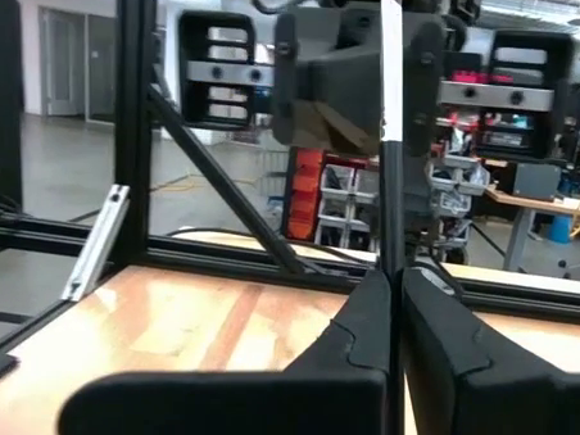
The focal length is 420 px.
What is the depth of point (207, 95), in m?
0.219
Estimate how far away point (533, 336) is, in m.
0.513
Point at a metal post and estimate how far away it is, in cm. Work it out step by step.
Location: (136, 135)
Edge pixels: (116, 122), (150, 123)
Span in pixels = √((150 - 116)² + (123 - 122)²) = 34 px
Physical span ≈ 3.8 cm
Depth = focal length · physical span / span in pixels = 420 · 3.8 / 34 = 46.9 cm
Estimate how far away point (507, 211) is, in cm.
229.9
